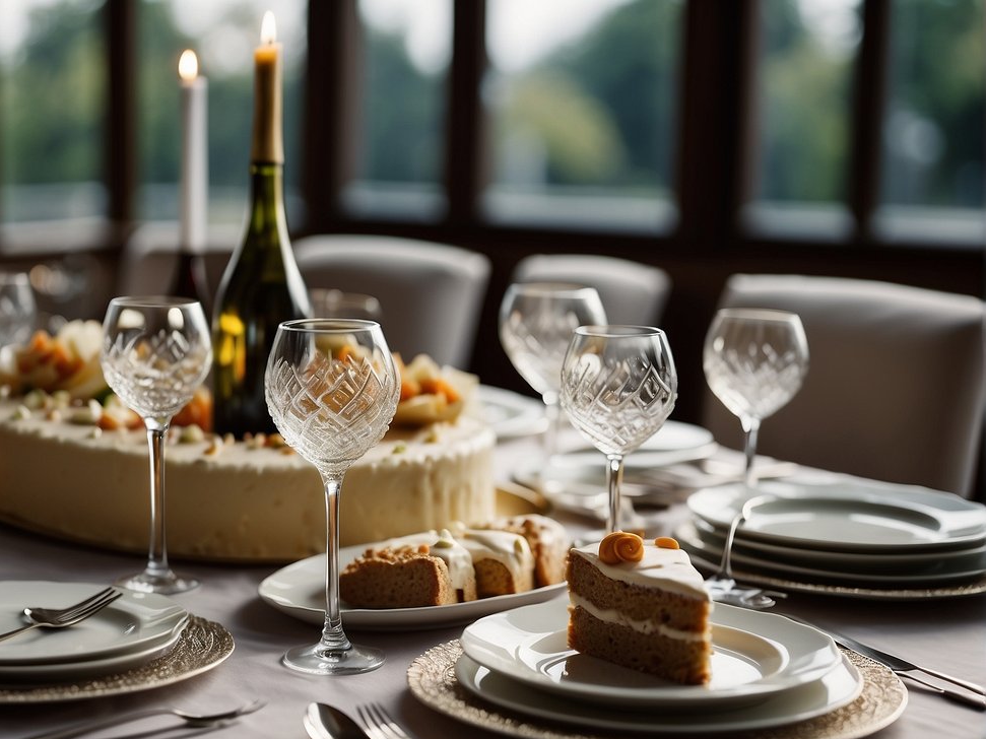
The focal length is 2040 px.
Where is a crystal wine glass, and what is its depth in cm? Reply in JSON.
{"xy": [332, 434], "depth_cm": 128.8}
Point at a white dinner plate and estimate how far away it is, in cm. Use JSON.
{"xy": [658, 718], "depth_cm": 117.9}
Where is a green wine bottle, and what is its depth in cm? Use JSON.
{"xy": [256, 271], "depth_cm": 175.3}
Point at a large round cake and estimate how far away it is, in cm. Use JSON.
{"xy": [211, 481], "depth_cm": 154.0}
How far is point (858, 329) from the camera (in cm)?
221.6
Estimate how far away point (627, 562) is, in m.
1.253
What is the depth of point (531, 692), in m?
1.207
